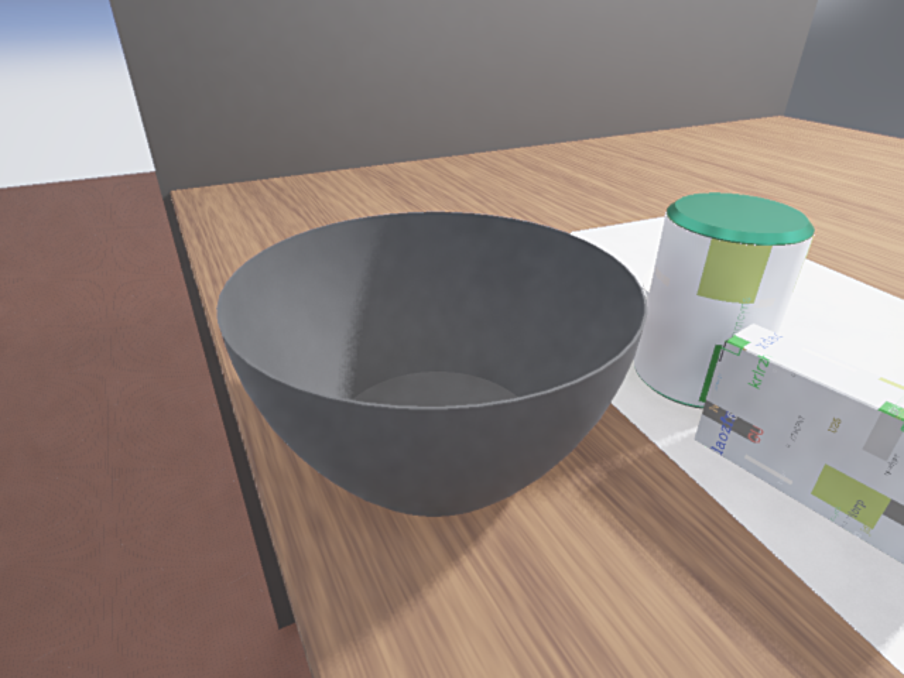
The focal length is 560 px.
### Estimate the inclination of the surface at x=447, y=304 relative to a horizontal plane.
About 64 degrees.

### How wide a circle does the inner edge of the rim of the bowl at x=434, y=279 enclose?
About 19 cm.

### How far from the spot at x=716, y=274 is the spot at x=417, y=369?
About 18 cm.

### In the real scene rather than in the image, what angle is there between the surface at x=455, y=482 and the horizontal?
About 70 degrees.

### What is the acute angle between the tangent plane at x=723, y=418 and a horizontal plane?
About 90 degrees.

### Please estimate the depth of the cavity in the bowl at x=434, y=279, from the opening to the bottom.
About 9 cm.

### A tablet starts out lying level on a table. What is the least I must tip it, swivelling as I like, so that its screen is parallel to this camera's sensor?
About 58 degrees.

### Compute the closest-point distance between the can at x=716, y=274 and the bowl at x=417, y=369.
About 4 cm.

